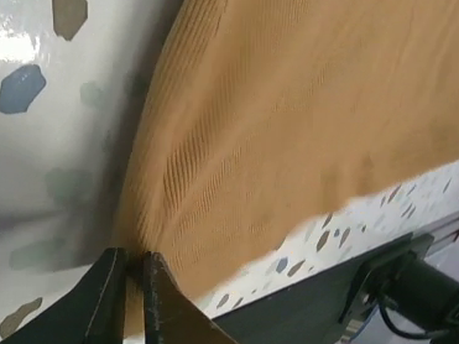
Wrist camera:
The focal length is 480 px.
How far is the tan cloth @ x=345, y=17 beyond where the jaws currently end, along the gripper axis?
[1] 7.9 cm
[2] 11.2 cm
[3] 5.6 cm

[2]

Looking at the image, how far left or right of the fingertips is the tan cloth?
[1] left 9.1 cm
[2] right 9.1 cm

[2]

